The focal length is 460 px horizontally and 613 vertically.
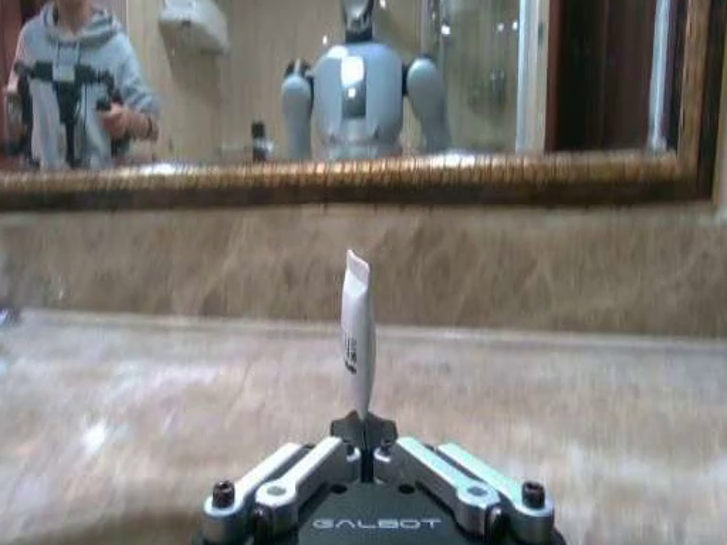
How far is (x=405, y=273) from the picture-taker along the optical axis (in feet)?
2.11

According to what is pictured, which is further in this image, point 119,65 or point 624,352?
point 119,65

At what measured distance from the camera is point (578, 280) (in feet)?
1.99

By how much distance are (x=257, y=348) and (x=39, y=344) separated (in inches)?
12.03

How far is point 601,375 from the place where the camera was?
0.50 meters

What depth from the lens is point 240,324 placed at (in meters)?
0.67

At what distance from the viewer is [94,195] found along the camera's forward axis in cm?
70.2

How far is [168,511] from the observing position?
0.29 metres

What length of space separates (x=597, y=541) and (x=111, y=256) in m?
0.71

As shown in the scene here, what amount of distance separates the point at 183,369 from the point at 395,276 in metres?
0.29

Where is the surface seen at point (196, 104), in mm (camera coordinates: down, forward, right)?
(-793, 2856, -1054)

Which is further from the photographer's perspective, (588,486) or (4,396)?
(4,396)

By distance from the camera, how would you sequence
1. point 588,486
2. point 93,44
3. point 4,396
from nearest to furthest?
point 588,486
point 4,396
point 93,44

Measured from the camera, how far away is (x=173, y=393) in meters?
0.45

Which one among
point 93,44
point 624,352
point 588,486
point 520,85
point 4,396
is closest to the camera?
point 588,486

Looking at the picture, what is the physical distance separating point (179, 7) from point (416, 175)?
7.718 feet

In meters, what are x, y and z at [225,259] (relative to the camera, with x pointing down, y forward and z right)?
(-0.015, 0.683, -0.209)

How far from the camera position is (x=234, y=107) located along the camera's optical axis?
3169mm

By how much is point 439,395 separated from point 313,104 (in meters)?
1.18

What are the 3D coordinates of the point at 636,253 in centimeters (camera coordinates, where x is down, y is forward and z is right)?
(-1.8, 59.6, 34.0)

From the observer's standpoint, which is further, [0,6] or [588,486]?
[0,6]

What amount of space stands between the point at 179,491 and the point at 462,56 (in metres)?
2.46

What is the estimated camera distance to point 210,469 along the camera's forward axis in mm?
333
